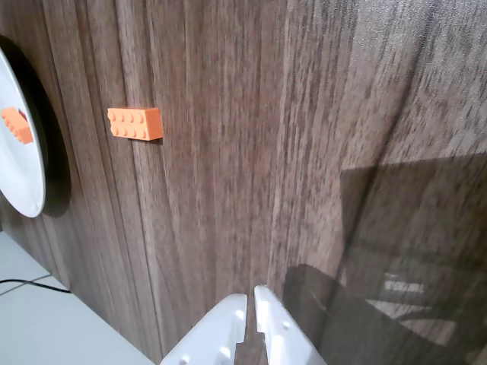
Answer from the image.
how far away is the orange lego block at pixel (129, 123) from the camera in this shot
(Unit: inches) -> I'd estimate 6.1 inches.
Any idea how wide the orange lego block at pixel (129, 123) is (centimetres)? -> I'd put it at 1.7 centimetres.
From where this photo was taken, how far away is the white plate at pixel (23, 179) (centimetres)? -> About 31.6 centimetres.
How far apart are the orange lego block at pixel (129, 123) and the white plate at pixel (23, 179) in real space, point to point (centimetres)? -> I'd say 24.5 centimetres.
